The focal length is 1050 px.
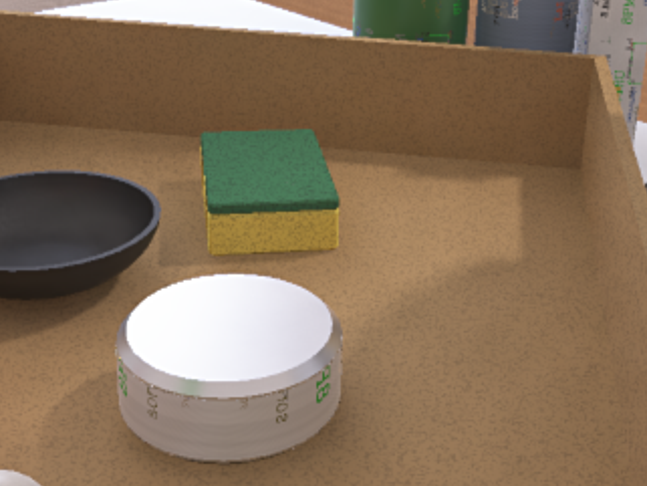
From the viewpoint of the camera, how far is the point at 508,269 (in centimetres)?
52.5

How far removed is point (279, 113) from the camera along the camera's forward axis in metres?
0.661

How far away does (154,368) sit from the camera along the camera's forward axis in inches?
15.02

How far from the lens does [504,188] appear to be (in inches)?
24.22

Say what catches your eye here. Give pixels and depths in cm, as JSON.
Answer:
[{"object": "bowl", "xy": [39, 232], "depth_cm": 53.9}]

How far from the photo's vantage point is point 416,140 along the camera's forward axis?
65.4 cm

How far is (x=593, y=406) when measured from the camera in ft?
1.389

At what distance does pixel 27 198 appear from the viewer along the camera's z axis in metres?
0.545
